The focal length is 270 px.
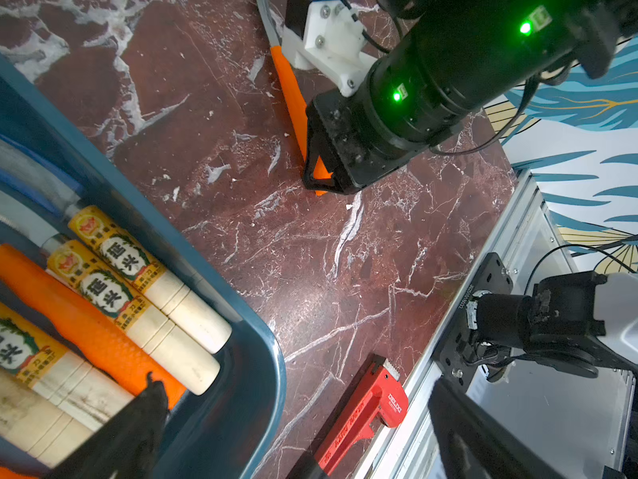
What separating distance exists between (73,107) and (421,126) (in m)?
0.243

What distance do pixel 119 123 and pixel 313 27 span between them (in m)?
0.161

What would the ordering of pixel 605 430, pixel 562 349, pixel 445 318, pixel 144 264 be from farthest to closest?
pixel 605 430, pixel 445 318, pixel 562 349, pixel 144 264

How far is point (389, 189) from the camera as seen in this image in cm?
34.7

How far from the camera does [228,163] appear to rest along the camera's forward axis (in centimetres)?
24.0

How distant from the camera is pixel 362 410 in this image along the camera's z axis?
276 mm

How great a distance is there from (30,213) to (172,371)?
131mm

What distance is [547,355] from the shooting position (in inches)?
12.56

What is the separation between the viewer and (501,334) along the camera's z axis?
353 mm

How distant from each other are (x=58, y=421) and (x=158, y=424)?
0.122 m

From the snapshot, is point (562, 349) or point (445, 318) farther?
point (445, 318)

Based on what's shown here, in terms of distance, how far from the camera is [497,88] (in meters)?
0.135

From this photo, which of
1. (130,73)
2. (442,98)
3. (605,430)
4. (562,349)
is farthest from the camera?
(605,430)

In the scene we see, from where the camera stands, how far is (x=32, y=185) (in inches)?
6.19

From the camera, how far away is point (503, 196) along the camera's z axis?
49.3 cm

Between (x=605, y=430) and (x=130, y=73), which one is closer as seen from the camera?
(x=130, y=73)

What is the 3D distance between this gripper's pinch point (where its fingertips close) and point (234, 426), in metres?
0.121

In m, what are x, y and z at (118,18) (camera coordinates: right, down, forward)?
(-0.162, -0.167, 0.203)

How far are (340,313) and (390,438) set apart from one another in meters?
0.148

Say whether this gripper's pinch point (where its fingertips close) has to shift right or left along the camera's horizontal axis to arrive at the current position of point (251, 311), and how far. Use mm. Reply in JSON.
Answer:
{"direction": "left", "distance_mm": 36}

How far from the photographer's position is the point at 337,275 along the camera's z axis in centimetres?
29.2

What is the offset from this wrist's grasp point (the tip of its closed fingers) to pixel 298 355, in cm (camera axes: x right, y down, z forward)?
(-1.4, 5.5, 16.3)

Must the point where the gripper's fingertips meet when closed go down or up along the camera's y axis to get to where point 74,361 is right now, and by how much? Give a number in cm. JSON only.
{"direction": "down", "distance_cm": 2.0}

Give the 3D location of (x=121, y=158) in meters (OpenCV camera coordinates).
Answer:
(-0.154, -0.059, 0.195)

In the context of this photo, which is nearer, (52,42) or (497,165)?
(52,42)

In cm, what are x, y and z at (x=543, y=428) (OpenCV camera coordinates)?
(36.4, 29.0, 46.7)

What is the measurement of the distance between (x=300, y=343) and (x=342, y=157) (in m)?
0.170
